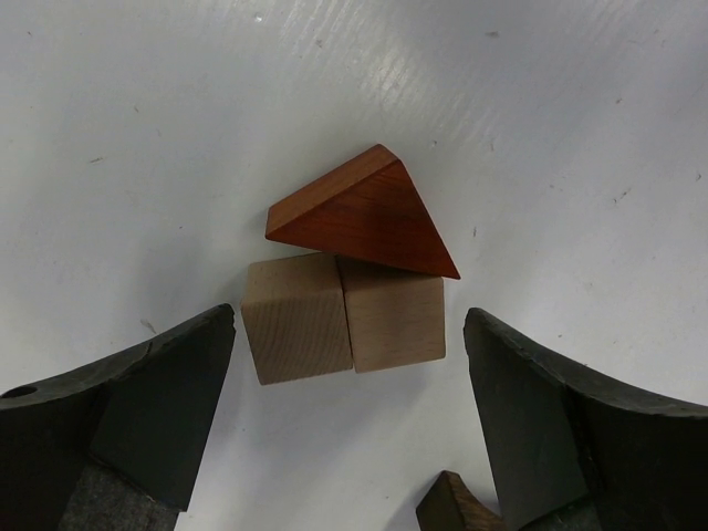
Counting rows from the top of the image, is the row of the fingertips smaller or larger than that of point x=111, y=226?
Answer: The row number is larger for the fingertips.
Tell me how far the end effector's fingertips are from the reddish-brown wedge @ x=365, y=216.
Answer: Something like 45 millimeters.
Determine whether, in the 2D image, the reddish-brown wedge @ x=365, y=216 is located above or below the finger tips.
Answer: In the 2D image, the reddish-brown wedge @ x=365, y=216 is above the finger tips.
